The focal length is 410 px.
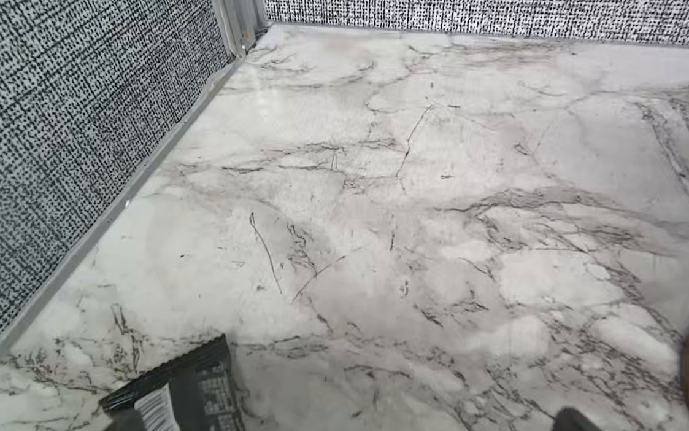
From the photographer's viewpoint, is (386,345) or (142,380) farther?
(386,345)

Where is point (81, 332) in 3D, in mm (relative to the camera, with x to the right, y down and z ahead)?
(-138, 57, 219)

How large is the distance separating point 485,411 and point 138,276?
19.3 centimetres

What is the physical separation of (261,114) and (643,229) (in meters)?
0.267

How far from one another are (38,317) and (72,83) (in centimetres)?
16.6

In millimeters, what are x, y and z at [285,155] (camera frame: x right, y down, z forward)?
(-42, -40, 295)

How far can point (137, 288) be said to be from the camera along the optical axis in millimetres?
234

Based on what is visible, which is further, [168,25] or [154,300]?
[168,25]

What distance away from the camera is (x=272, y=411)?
0.613 feet

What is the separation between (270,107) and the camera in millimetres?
334

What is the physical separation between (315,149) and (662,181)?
0.221m

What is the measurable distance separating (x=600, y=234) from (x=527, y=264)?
4.8 cm

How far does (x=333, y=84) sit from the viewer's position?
1.141ft

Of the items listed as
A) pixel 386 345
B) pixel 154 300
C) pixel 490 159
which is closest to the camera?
pixel 386 345

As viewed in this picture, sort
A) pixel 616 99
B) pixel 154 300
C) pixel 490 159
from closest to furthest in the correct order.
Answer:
1. pixel 154 300
2. pixel 490 159
3. pixel 616 99

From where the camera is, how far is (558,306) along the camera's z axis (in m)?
0.206

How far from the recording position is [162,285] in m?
0.234

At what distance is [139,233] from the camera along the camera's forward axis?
0.849 ft

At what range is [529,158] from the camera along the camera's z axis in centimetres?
27.3

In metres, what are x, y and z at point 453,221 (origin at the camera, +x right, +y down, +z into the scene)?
(0.065, 0.003, 0.245)

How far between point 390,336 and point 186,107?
0.337 metres

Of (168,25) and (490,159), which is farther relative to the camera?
(168,25)

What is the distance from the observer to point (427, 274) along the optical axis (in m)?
0.224
